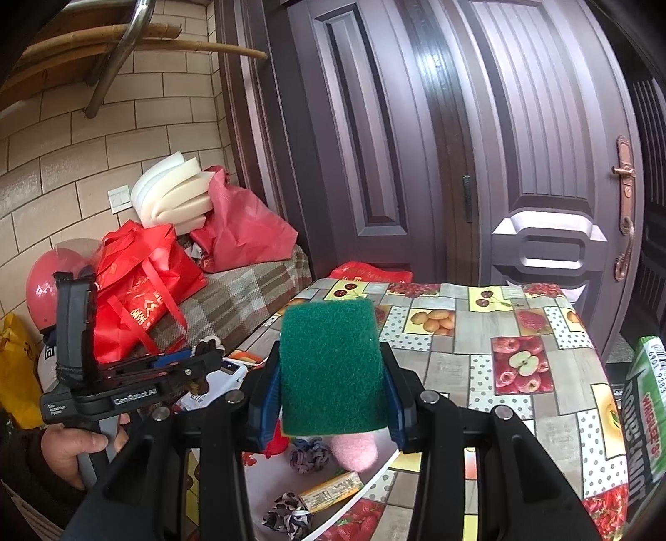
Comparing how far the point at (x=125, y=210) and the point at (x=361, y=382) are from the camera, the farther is the point at (x=125, y=210).
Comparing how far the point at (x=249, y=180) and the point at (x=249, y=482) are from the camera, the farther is the point at (x=249, y=180).
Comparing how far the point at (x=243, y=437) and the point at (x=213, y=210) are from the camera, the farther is the point at (x=213, y=210).
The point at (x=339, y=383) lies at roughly 9.2 centimeters from the camera.
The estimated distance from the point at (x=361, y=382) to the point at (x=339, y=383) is 0.8 centimeters.
